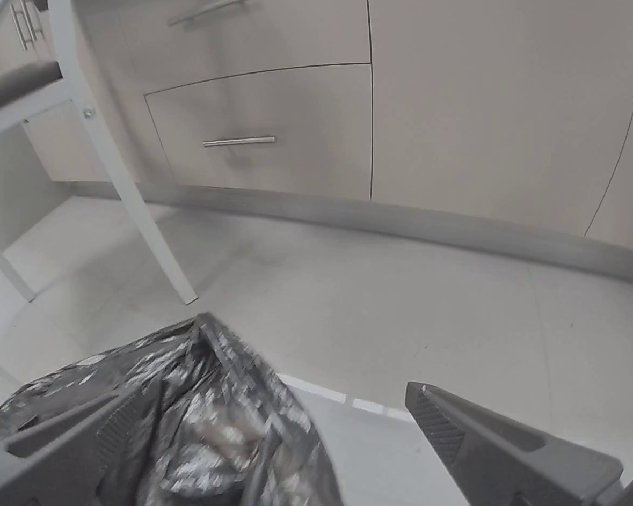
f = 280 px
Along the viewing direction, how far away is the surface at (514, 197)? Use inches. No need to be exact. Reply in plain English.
Roughly 15 inches from the viewpoint.
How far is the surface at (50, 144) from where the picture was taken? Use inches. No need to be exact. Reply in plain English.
About 26 inches.
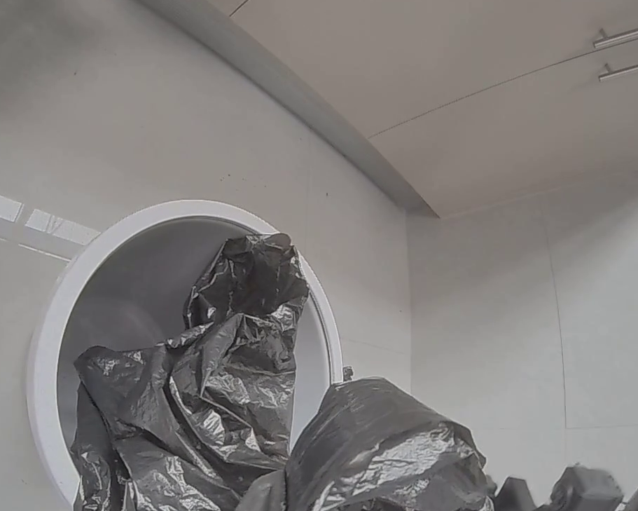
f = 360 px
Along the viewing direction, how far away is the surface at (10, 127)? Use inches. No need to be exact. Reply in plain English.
Roughly 13 inches from the viewpoint.
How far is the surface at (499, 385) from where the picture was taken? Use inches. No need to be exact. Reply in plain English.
About 32 inches.
